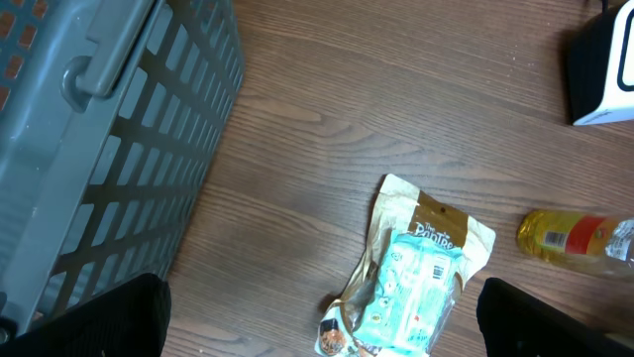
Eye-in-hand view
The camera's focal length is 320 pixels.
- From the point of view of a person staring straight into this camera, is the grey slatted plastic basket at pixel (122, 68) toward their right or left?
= right
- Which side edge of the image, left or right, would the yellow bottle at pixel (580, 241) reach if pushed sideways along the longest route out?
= left
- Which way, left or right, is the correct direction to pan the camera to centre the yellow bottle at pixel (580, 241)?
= right
